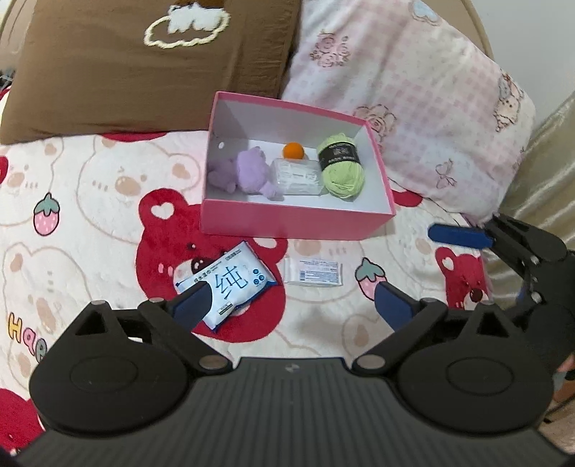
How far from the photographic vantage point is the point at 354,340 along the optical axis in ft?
1.27

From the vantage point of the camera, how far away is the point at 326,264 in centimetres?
41.8

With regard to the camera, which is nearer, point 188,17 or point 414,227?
point 188,17

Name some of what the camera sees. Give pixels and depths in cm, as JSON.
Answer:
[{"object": "orange ball", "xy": [293, 150], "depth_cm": 47.2}, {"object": "purple plush toy", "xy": [244, 172], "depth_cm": 42.0}, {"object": "pink box", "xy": [287, 223], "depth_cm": 37.9}, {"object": "bear-print blanket", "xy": [90, 200], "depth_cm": 34.9}, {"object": "small flat white packet", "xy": [313, 271], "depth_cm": 40.7}, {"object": "blue-and-white wipes pack", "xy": [225, 283], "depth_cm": 35.3}]

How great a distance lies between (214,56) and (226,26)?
0.192 feet

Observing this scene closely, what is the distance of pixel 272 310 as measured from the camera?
375 millimetres

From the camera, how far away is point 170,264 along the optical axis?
354mm

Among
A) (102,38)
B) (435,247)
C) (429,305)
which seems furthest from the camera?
(435,247)

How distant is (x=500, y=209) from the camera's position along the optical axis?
2.561ft

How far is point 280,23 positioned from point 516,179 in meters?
0.91

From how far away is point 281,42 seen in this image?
15.53 inches

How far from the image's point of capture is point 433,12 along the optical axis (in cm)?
33.0

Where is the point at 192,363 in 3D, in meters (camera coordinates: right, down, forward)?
(-0.026, 0.037, 0.060)

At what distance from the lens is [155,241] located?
0.36m

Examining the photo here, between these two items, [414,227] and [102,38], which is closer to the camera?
[102,38]

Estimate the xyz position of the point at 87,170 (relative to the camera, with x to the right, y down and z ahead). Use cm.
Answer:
(-35.6, -8.9, 36.5)

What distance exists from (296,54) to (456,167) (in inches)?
16.57

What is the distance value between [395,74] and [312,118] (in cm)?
18.6
